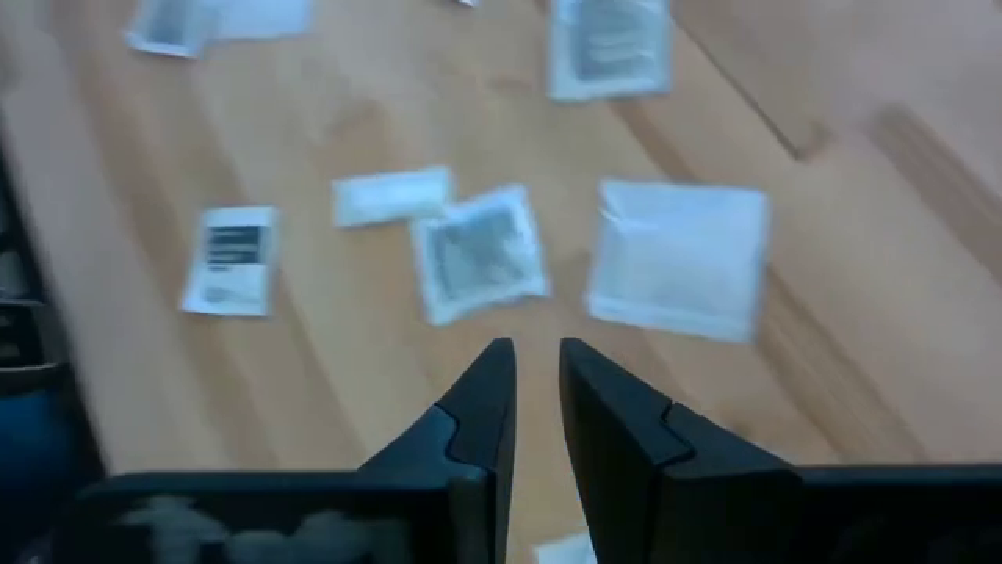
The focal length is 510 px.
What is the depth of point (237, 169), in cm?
27.5
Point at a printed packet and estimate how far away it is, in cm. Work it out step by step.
Pixel: (481, 253)
Opposite edges: (416, 271), (537, 237)
Size in the image = sqrt((537 - 416)**2 + (271 - 237)**2) = 126 px
True size ~ 5.8 cm
Distance from the camera = focal length * true size / size in the image = 510 * 5.8 / 126 = 23.5 cm
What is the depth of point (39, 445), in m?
0.272
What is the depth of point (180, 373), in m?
0.265
